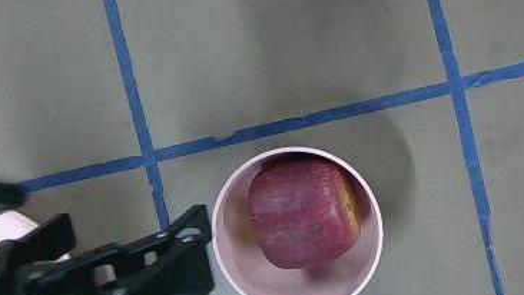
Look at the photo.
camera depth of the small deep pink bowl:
478 mm
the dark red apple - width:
71 mm
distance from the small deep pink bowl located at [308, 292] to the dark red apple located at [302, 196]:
86 mm
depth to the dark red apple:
438 mm
